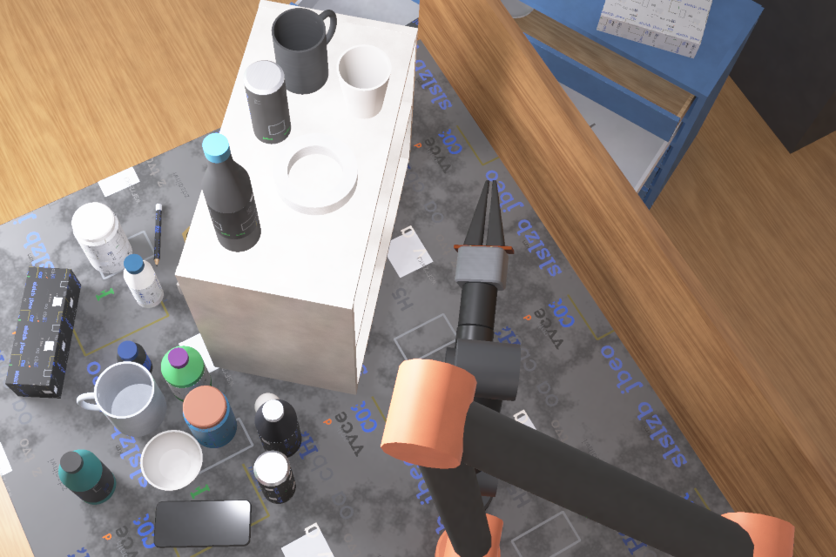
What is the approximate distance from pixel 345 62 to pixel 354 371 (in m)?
0.47

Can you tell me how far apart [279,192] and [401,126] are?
0.35 metres

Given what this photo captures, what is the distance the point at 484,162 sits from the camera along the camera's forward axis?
1.94m

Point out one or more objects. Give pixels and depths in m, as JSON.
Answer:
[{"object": "phone", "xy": [203, 523], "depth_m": 1.656}, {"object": "jar", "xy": [101, 237], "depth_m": 1.703}]

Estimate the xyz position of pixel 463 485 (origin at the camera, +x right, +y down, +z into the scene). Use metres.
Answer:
(0.049, 0.223, 1.159)

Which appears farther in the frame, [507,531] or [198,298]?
[507,531]

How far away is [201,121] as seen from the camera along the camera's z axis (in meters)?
2.69

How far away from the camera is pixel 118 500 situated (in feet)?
5.49

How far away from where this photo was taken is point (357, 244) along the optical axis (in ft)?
4.74

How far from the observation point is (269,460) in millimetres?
1571

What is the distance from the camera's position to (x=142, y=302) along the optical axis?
5.839 feet

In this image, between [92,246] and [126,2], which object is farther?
[126,2]

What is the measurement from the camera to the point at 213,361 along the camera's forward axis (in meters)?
1.74

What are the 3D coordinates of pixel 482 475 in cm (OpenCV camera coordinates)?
(9.1, 28.1, 153.1)

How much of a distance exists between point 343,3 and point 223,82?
1.462ft

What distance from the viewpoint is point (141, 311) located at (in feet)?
5.90

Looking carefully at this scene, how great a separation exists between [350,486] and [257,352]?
10.29 inches

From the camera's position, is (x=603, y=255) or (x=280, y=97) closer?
(x=280, y=97)
